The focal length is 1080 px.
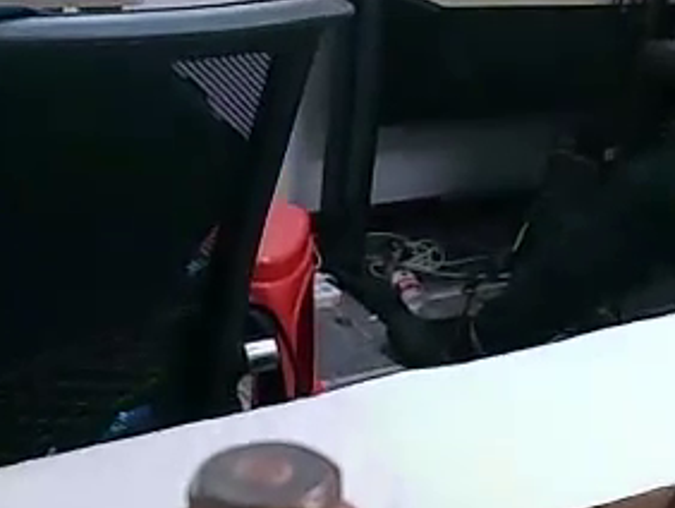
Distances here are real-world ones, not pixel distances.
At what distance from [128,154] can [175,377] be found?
24.2cm

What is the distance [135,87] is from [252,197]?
6.83 inches

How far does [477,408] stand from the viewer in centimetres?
69.6

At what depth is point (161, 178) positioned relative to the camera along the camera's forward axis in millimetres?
803

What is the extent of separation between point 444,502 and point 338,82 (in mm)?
1993

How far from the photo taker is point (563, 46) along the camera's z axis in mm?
2639

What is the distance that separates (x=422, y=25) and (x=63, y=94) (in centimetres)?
183.9

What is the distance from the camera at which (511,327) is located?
1.930 m

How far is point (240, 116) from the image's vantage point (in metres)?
0.824

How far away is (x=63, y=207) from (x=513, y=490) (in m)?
0.364

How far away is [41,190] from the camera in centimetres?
73.3

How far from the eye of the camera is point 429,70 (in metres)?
2.516

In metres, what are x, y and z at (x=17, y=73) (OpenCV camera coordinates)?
(-0.193, -0.108, 0.668)

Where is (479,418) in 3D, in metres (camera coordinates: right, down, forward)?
(0.092, 0.105, 0.687)

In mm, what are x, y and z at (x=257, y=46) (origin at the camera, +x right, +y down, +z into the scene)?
(-56, -143, 774)

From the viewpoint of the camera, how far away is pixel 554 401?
716mm

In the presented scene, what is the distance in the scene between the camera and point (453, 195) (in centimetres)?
273.7
